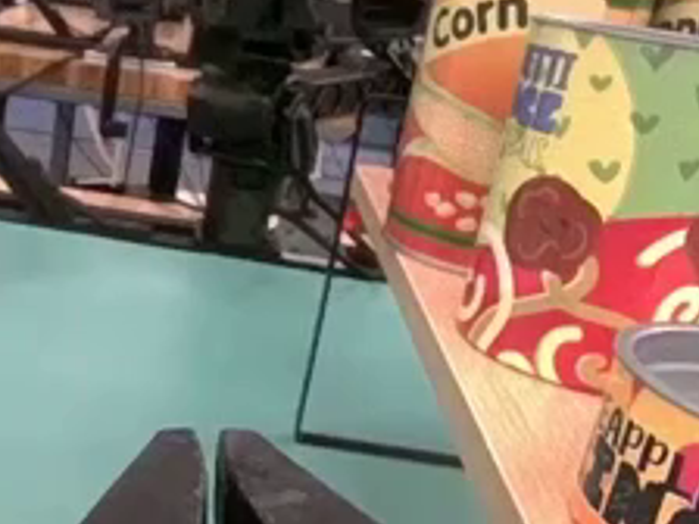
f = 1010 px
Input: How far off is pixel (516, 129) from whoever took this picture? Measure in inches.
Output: 11
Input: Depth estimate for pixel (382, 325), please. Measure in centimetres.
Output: 76
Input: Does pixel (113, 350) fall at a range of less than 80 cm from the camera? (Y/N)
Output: Y
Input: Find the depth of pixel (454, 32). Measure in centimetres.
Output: 33
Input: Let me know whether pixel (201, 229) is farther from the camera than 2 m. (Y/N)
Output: N
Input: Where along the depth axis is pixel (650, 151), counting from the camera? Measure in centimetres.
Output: 24
